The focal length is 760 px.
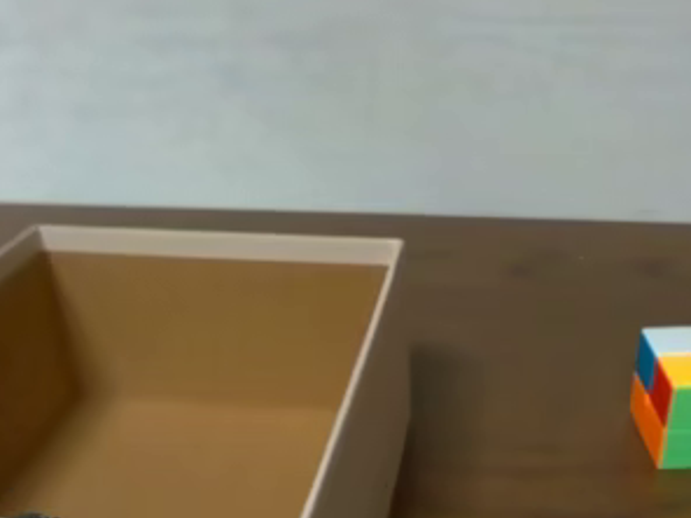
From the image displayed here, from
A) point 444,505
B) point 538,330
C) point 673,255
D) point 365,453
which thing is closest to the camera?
point 365,453

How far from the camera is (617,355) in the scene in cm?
42.3

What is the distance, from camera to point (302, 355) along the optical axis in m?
0.379

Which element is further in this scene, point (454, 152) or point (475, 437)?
point (454, 152)

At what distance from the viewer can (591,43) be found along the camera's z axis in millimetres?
525

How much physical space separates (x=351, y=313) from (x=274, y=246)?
0.048 metres

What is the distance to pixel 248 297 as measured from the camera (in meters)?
0.369

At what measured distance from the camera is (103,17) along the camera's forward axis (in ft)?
1.970

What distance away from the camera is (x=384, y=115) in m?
0.583

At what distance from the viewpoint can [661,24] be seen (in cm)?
51.0

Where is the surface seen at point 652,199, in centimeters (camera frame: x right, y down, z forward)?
(23.7, -4.6, 56.8)

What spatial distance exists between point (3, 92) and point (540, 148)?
1.427 ft

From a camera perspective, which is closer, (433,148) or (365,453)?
(365,453)

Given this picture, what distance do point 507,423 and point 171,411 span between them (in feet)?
0.579

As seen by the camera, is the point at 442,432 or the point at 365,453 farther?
the point at 442,432

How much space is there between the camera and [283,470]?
358mm

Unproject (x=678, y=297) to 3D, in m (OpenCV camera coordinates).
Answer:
(0.217, 0.025, 0.475)

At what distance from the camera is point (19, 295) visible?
1.203ft

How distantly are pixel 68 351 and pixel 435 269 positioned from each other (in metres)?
0.245

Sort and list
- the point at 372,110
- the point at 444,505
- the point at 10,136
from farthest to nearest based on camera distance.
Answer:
the point at 10,136, the point at 372,110, the point at 444,505

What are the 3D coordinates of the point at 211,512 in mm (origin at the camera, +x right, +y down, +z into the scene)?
(-59, 113, 337)

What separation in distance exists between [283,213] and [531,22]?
0.805ft

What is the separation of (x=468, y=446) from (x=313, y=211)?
1.028ft
